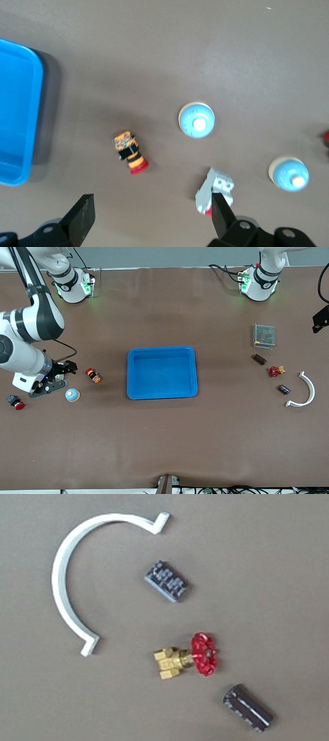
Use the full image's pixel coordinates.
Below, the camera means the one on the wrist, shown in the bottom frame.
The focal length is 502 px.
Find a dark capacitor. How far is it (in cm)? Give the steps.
Position in the image: (249, 707)
Opposite edges: (229, 690), (267, 726)
Apparent size = √((267 − 229)² + (726 − 690)²) = 52 px
Physical size ≈ 6.5 cm
Depth = focal length × physical size / apparent size = 502 × 6.5 / 52 = 62.8 cm
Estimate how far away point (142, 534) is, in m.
0.611
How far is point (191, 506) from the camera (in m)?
0.603
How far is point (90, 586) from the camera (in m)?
0.624
